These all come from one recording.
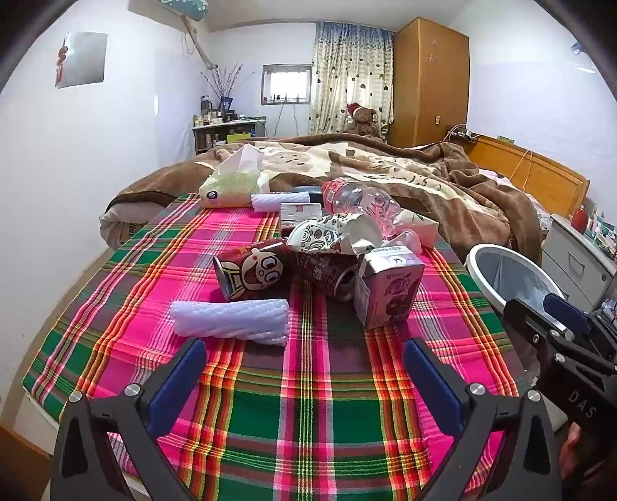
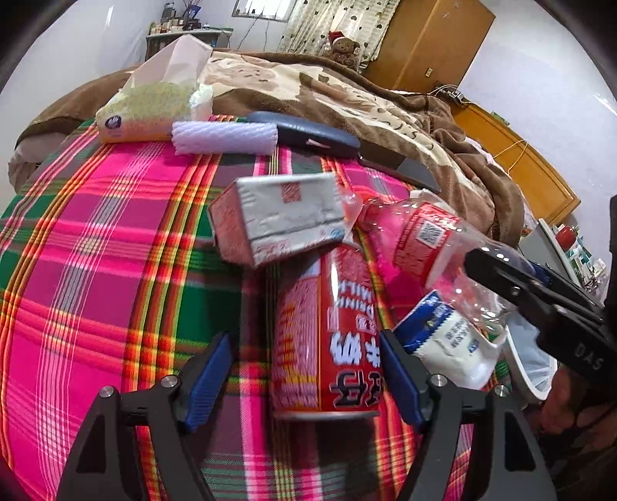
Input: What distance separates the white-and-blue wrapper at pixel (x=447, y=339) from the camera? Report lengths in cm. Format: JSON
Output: {"estimate_cm": 10.5}
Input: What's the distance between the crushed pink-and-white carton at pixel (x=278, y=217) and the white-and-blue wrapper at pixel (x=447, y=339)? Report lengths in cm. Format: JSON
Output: {"estimate_cm": 10.3}
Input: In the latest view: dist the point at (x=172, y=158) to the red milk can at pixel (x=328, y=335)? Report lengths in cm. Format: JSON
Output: {"estimate_cm": 22.1}
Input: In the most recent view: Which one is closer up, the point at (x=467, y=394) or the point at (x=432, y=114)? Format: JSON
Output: {"estimate": "point at (x=467, y=394)"}
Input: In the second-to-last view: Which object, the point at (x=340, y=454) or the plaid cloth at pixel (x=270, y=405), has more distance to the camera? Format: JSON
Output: {"estimate": "plaid cloth at pixel (x=270, y=405)"}
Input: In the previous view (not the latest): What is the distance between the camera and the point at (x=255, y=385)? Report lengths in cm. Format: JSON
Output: {"estimate_cm": 16.9}
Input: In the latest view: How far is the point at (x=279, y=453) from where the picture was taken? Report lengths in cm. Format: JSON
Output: {"estimate_cm": 9.4}
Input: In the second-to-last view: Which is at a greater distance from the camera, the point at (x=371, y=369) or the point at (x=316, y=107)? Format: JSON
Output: {"estimate": "point at (x=316, y=107)"}
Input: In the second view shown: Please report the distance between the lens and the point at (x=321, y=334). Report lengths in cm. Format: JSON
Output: {"estimate_cm": 9.1}
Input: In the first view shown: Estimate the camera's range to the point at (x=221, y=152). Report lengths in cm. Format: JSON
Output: {"estimate_cm": 94.0}
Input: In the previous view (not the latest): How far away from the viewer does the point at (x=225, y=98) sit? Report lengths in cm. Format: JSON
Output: {"estimate_cm": 208.7}
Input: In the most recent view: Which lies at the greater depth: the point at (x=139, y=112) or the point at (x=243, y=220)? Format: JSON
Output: {"estimate": "point at (x=139, y=112)"}
